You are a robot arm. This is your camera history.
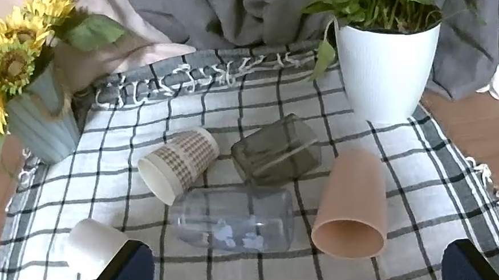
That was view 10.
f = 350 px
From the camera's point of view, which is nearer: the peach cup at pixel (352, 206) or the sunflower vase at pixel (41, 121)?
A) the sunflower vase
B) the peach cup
B
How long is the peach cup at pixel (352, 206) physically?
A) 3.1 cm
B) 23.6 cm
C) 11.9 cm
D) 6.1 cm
C
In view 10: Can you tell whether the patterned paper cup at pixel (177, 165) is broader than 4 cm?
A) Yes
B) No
A
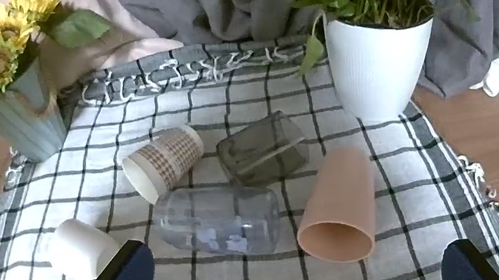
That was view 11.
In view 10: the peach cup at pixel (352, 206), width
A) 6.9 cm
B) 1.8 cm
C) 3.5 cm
A
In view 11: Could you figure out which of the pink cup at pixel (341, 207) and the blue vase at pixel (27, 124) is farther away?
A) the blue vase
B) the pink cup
A
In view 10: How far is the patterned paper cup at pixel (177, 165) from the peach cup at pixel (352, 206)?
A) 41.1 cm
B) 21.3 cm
B
